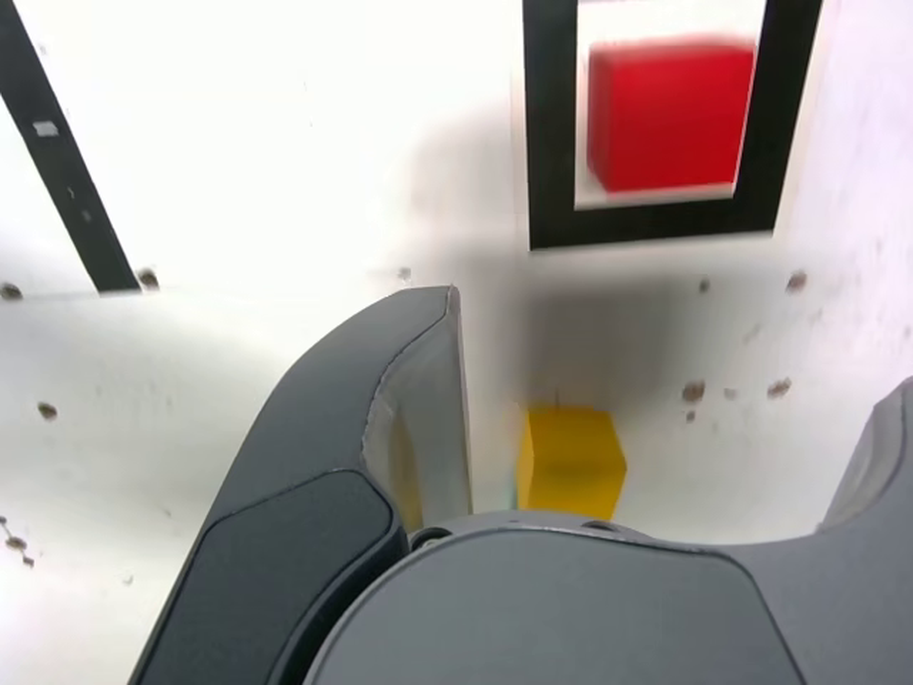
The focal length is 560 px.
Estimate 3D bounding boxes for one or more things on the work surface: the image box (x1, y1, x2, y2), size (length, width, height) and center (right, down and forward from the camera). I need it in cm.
red block: [588, 41, 755, 193], [4.1, 3.9, 4.1], [6.5, -7.6, 18.1] cm
yellow block: [516, 407, 626, 519], [4.3, 3.2, 3.8], [5.1, 5.3, 26.2] cm

